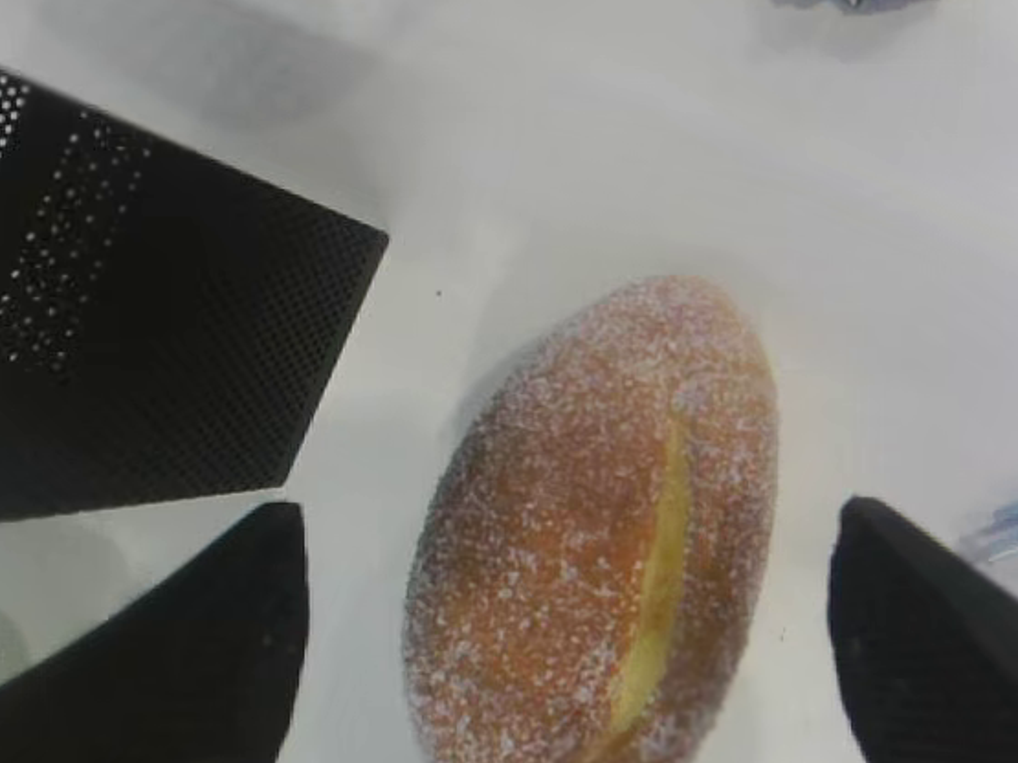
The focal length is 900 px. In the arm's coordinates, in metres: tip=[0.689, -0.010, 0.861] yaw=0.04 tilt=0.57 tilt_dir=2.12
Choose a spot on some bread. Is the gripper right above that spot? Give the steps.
Bread: at (593, 538)
Spot straight below the gripper: (615, 541)
Gap right in the picture ~ -0.004 m
Gap up in the picture ~ 0.000 m
Picture right, in the arm's axes = (cos(yaw), sin(yaw)) = (cos(0.04), sin(0.04)) = (0.999, 0.040)
Picture up, in the arm's axes = (-sin(yaw), cos(yaw)) = (-0.040, 0.999)
Move = gap right * picture right + gap up * picture up = -0.004 * (0.999, 0.040) + 0.000 * (-0.040, 0.999) = (-0.004, 0.000) m
Goal = tip + move = (0.689, -0.010) + (-0.004, 0.000) = (0.685, -0.010) m
Distance to move = sqrt((-0.004)**2 + 0.000**2) = 0.004 m
Lined up (within 0.02 m)? 0.004 < 0.02, so yes
